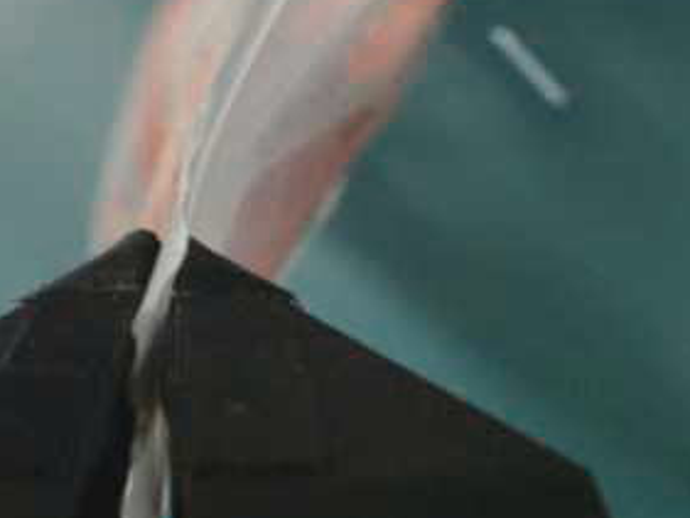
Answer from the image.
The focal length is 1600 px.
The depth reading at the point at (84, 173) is 352 mm.
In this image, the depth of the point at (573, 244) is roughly 300 mm.
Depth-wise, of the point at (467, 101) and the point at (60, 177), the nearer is the point at (467, 101).
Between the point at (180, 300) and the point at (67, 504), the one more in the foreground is the point at (67, 504).
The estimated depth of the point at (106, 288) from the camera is 132 mm.
